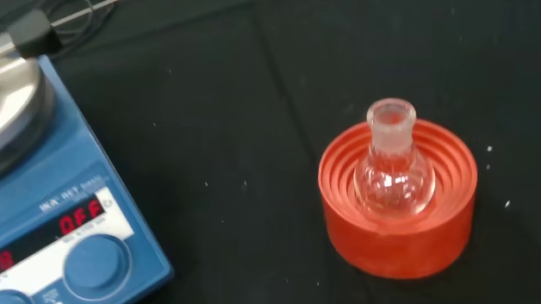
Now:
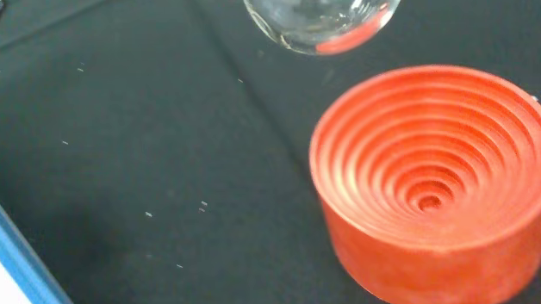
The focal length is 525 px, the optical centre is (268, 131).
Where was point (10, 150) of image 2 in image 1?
[115, 124]
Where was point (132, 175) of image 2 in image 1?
[199, 156]
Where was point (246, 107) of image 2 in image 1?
[285, 120]
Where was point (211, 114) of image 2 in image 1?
[259, 122]
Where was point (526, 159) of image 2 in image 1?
[453, 189]
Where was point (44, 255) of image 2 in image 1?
[135, 200]
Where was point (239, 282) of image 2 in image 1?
[261, 238]
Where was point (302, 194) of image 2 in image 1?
[313, 188]
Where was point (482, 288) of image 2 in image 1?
[410, 263]
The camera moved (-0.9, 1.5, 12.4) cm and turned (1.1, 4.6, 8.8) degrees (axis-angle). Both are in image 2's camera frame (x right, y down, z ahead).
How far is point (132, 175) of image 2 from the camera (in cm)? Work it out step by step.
Same point in image 1: (199, 156)
Lens distortion: small
Without the rotation = (199, 156) rotated by (-1.1, -4.6, -8.8) degrees = (161, 180)
Disparity in x = 161 - 132 = 29 px
Pixels from centre = 161 - 268 = -107 px
Depth = (focal length * move right - pixels from centre * move ahead) / disparity = (525 * (-0.9) - (-107) * 12.4) / 29 = (-472.5 - (-1326.8)) / 29 = 854.3 / 29 = 29.5 cm
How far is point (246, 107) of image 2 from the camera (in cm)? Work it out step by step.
Same point in image 1: (285, 120)
Lens distortion: small
Without the rotation = (285, 120) rotated by (-1.1, -4.6, -8.8) degrees = (242, 131)
Disparity in y = 131 - 107 = 24 px
Pixels from centre = 131 - 131 = 0 px
Depth = (focal length * move down - pixels from centre * move ahead) / disparity = (525 * 1.5 - 0 * 12.4) / 24 = (787.5 - 0) / 24 = 787.5 / 24 = 32.8 cm
